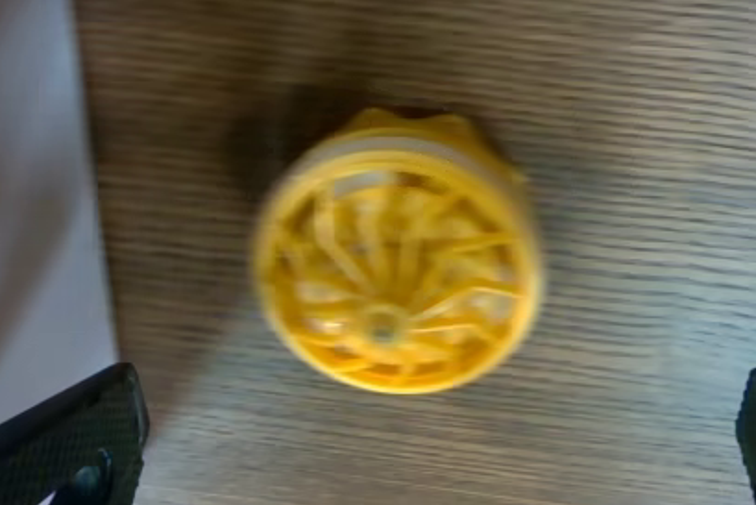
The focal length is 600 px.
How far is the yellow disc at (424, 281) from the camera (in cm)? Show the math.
Real size ≈ 5.1 cm
Opposite edges: (301, 158), (503, 360)
Apparent size = sqrt((503 - 301)^2 + (360 - 158)^2) = 286 px
Depth = focal length * real size / apparent size = 600 * 5.1 / 286 = 10.7 cm
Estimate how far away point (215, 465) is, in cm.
15.7
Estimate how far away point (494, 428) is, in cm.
14.9
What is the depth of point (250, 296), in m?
0.136
